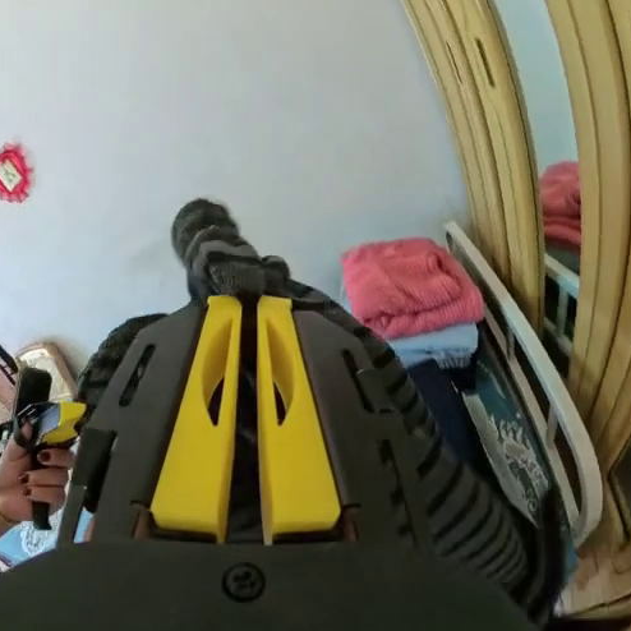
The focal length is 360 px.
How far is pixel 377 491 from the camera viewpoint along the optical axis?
67mm

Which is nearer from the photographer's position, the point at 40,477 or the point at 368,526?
the point at 368,526

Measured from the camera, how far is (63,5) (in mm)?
645

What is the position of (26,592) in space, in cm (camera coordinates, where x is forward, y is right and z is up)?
(3.2, -4.1, -4.3)

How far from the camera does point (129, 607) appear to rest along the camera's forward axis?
37mm

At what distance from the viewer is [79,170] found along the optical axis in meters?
1.008

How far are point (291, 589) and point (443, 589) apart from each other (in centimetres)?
2.5

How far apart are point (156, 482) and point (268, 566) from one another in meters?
0.028

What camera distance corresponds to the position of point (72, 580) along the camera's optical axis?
0.121 feet

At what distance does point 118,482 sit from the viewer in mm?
57

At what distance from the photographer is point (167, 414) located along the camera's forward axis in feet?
0.237

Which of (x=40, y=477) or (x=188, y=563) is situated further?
(x=40, y=477)

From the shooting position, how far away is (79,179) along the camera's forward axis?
1.030 metres

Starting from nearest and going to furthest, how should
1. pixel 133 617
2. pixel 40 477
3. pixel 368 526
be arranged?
1. pixel 133 617
2. pixel 368 526
3. pixel 40 477

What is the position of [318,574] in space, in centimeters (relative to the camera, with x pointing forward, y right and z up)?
(4.7, 0.2, -4.0)

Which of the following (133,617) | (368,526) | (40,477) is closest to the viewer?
(133,617)

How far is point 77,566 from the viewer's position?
39mm

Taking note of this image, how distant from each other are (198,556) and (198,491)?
0.016 m

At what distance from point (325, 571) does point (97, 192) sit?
1.371m

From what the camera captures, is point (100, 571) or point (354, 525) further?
point (354, 525)

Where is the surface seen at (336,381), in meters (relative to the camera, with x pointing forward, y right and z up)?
(0.089, 0.006, -0.016)
